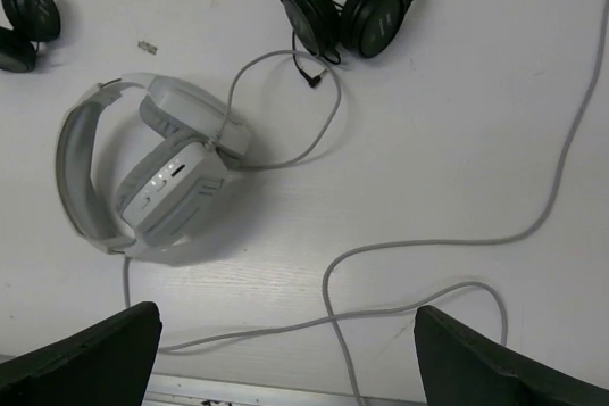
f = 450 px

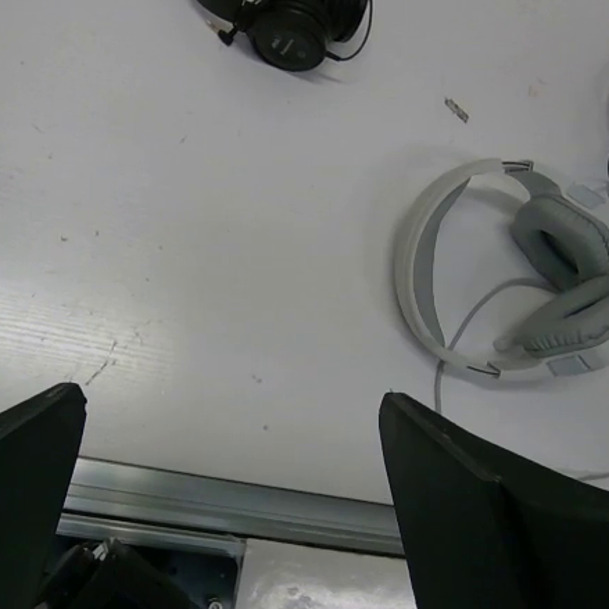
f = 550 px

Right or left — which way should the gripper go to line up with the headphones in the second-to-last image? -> left
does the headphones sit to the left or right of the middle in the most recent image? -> right
